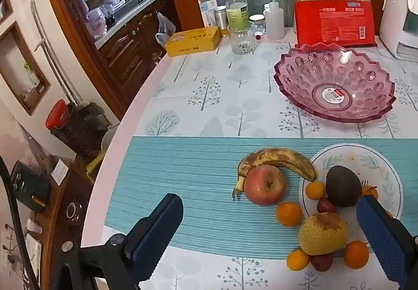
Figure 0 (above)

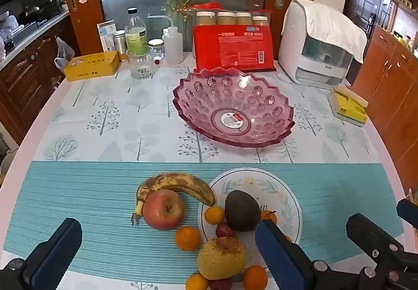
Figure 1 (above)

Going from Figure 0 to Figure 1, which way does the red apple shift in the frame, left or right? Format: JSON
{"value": "left"}

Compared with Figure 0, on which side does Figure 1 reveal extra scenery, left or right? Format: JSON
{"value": "right"}

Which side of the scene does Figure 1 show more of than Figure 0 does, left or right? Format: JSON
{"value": "right"}

